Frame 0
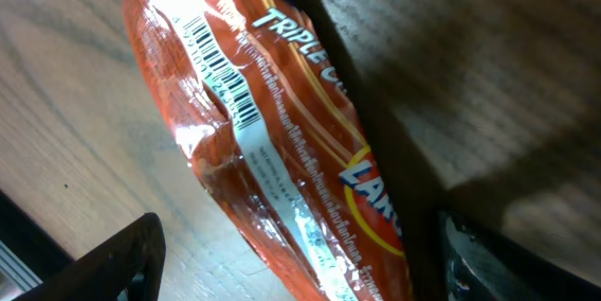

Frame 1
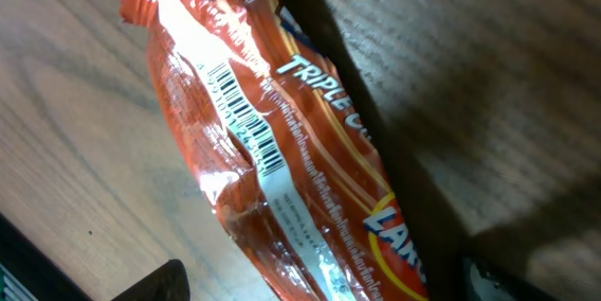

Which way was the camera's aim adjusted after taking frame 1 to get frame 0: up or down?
Down.
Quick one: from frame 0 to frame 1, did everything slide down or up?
Down.
